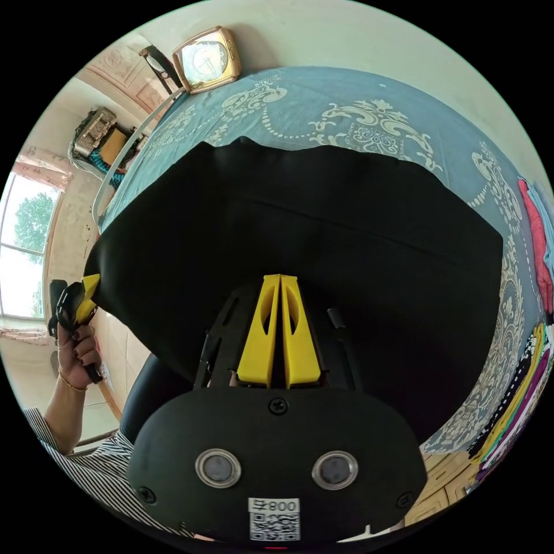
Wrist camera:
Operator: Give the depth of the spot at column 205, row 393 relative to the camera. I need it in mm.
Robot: 45 mm
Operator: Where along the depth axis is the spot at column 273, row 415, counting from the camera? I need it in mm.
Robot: 40 mm
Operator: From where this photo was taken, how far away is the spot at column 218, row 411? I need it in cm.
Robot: 4.0 cm
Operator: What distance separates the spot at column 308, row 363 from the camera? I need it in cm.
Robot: 6.3 cm
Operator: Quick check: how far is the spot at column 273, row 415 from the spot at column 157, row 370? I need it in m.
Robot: 0.313 m
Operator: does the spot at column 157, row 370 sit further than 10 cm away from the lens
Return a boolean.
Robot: True
